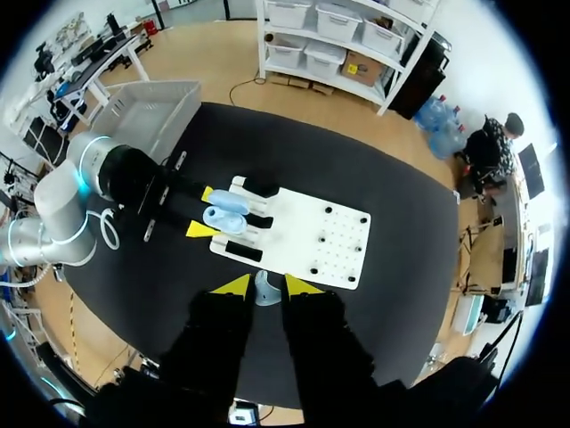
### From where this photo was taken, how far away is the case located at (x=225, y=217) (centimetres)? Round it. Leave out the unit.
20

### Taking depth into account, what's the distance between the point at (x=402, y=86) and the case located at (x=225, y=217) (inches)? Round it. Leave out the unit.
72

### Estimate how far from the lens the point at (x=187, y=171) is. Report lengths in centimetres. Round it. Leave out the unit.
38

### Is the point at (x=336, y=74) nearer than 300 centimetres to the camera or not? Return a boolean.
true

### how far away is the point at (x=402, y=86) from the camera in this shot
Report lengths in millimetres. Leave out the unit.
1102

